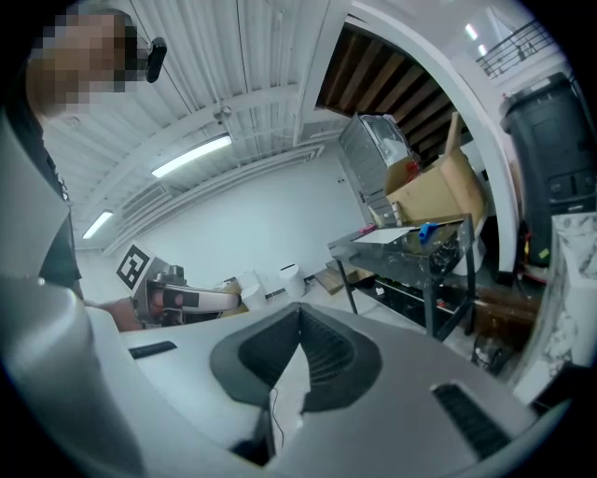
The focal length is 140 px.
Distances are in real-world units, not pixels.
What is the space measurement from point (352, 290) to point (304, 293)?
1.240 metres

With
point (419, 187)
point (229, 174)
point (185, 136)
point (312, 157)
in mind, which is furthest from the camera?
point (312, 157)

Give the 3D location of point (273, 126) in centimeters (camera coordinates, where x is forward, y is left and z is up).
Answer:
(199.5, 41.0, 182.3)

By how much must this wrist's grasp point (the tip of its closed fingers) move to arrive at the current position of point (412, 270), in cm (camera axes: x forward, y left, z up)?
(32.8, -44.0, -8.1)

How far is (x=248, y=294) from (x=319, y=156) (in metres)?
3.299

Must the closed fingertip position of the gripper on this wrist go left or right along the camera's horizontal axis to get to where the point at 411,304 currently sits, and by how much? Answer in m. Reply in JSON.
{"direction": "right", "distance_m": 0.750}

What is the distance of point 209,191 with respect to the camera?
2.504 metres

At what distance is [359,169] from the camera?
1471mm

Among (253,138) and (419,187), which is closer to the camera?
(419,187)

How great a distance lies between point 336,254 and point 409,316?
2.411ft

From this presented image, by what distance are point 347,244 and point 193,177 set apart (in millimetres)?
3015

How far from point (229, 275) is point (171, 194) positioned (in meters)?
1.934

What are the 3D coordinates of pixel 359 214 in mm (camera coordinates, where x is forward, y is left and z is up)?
(3116, -1442, 486)

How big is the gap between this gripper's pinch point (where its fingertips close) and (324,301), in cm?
204.1

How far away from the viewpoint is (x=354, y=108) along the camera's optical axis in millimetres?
1645

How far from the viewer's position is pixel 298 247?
111.75 inches

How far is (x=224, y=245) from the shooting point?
2599 mm

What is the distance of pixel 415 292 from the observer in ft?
2.572

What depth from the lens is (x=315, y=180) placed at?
9.787ft

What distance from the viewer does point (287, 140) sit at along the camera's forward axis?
2.501 metres

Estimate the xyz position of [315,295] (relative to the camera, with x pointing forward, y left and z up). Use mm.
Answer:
(2150, -284, -979)

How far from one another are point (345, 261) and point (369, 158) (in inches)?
42.81

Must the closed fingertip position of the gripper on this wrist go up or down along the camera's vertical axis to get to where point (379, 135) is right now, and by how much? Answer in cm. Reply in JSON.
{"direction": "up", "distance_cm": 104.3}

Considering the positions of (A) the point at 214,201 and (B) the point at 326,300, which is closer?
(B) the point at 326,300

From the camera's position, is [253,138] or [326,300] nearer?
[326,300]

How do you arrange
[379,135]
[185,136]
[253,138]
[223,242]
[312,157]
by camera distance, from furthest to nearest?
1. [312,157]
2. [223,242]
3. [253,138]
4. [185,136]
5. [379,135]

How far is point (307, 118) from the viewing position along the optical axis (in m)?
1.774
